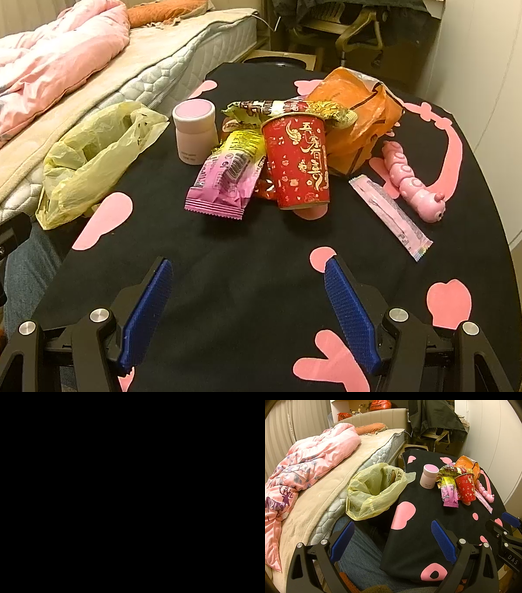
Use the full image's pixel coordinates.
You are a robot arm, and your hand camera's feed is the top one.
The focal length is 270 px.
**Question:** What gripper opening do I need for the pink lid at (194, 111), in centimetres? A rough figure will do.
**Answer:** Approximately 5 cm.

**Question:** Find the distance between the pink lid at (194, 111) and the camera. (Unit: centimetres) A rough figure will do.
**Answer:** I'd say 30 cm.

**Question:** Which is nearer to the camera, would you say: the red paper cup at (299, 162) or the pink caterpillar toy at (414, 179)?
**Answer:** Pretty sure it's the red paper cup.

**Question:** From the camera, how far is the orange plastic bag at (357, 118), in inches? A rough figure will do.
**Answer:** Somewhere near 11 in.

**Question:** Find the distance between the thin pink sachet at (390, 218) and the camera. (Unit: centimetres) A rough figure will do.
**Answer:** It's about 26 cm away.

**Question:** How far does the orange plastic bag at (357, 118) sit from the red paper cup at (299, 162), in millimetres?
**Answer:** About 113 mm, straight-line.

